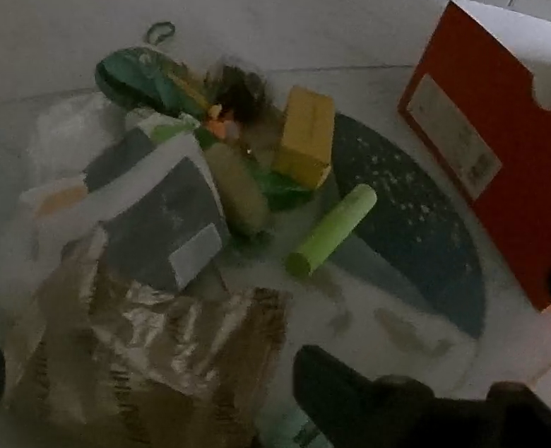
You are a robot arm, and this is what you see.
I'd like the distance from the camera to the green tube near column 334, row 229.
11.0 inches
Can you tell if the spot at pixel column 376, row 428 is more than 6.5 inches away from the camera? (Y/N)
N
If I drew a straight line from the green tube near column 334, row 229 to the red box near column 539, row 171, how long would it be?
5.8 inches
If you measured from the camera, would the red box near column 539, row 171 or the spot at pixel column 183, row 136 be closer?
the spot at pixel column 183, row 136
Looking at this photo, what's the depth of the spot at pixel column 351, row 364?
9.7 inches
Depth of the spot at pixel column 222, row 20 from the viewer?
16.4 inches
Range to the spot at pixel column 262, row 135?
12.8 inches
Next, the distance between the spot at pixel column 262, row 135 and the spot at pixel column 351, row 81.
5.2 inches
